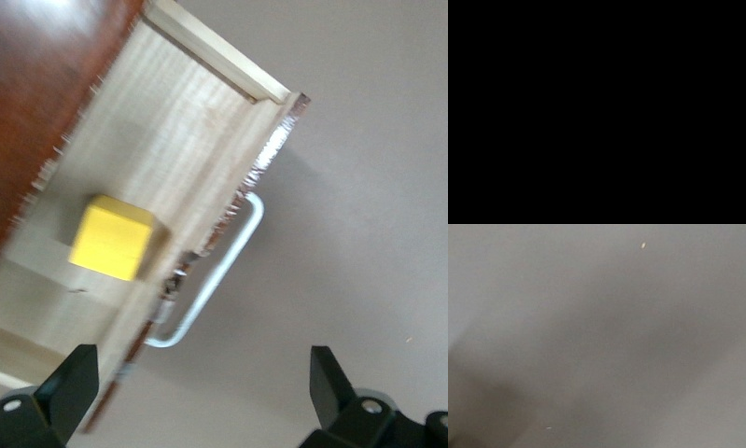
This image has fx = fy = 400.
How far is the point at column 484, row 253 from me, looking through this camera? Use inches. Answer: 20.9
What's the z-distance of the point at column 703, row 313 from the camera? Use inches. Answer: 22.9
At what distance from the camera does the point at column 507, row 331 appear? Use inches. Answer: 22.4
What's the z-distance of the point at column 643, row 236 from the camera? Use inches. Answer: 21.2
Can you tell me which is farther away, the point at column 591, row 289 or the point at column 648, row 442? Answer: point at column 648, row 442
What distance is the point at column 577, row 249 from the camera at? Use inches. Answer: 21.1
